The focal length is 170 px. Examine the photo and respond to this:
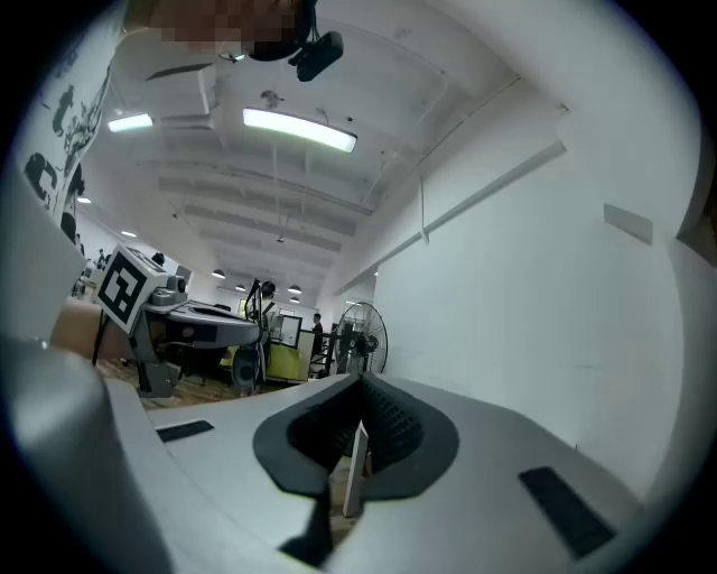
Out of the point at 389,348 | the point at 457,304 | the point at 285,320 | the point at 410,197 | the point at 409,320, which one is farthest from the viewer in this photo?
the point at 285,320

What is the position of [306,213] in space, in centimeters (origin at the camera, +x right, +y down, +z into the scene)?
(-128.4, -171.2, 372.8)

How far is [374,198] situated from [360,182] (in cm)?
40.9

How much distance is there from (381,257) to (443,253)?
3.418 ft

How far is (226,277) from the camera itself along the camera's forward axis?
554.6cm

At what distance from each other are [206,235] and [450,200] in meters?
7.06

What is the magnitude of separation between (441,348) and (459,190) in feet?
4.08

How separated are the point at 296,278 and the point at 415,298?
5247 millimetres

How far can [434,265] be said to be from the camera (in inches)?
54.02

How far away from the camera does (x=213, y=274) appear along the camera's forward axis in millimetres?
4804

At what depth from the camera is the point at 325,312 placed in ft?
16.70

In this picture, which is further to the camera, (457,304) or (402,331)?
(402,331)

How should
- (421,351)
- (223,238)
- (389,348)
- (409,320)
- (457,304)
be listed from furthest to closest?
(223,238), (389,348), (409,320), (421,351), (457,304)

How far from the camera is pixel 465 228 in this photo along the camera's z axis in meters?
1.12

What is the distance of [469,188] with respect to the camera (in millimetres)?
1060

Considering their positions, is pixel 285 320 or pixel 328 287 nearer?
pixel 285 320

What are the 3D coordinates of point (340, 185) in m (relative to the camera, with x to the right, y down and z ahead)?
(-0.362, -1.762, 2.706)

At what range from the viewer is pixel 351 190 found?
275.8 centimetres

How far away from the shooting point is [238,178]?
8.530 ft

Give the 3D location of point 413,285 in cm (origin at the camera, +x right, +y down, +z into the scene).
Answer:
(50.7, -0.4, 156.5)

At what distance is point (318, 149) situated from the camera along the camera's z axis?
209.5 centimetres

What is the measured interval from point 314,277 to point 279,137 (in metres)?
4.49

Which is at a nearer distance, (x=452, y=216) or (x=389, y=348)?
(x=452, y=216)
